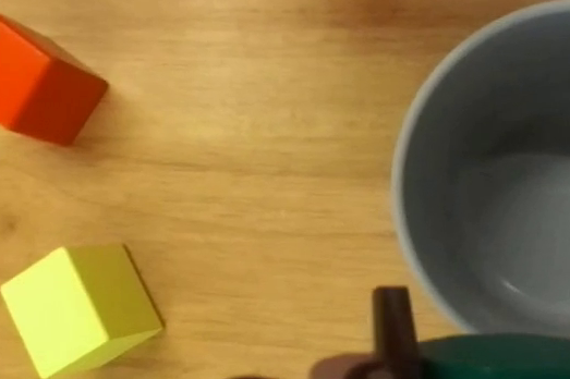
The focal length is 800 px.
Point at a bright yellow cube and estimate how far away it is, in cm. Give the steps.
Location: (79, 306)
Opposite edges: (20, 336), (140, 276)
Apparent span = √((140 − 20)² + (336 − 276)²) = 134 px
True span ≈ 4.2 cm
Depth = focal length × true span ÷ apparent span = 800 × 4.2 ÷ 134 = 25.1 cm
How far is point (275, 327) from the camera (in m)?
0.263
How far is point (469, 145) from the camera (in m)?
0.234
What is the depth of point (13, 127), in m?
0.256
